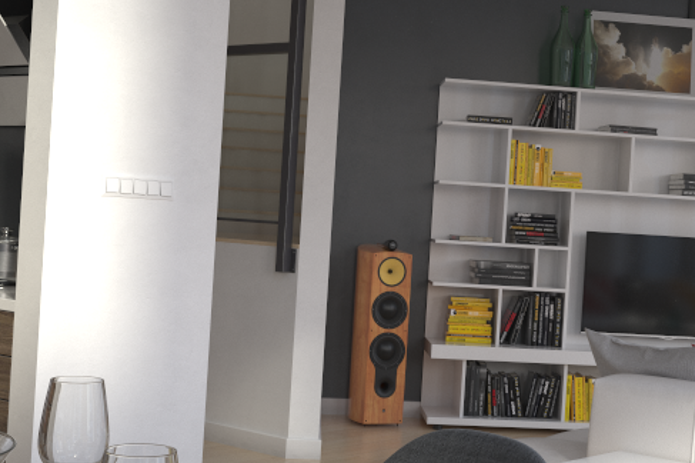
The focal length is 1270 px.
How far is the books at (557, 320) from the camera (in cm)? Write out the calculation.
Endpoints: (557, 294), (555, 347)
Actual size ≈ 32.1 cm
Apparent size = sqrt((557 - 555)^2 + (347 - 294)^2) = 53 px
Depth = focal length * actual size / apparent size = 1270 * 32.1 / 53 = 769.2 cm
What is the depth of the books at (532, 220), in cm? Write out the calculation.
Endpoints: (508, 219), (557, 219)
Actual size ≈ 29.9 cm
Apparent size = 557 - 508 = 49 px
Depth = focal length * actual size / apparent size = 1270 * 29.9 / 49 = 775.0 cm
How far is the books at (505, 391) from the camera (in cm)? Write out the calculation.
Endpoints: (504, 372), (505, 416)
Actual size ≈ 26.8 cm
Apparent size = sqrt((505 - 504)^2 + (416 - 372)^2) = 44 px
Depth = focal length * actual size / apparent size = 1270 * 26.8 / 44 = 773.5 cm
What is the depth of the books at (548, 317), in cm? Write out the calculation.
Endpoints: (548, 294), (545, 346)
Actual size ≈ 31.6 cm
Apparent size = sqrt((548 - 545)^2 + (346 - 294)^2) = 52 px
Depth = focal length * actual size / apparent size = 1270 * 31.6 / 52 = 771.8 cm
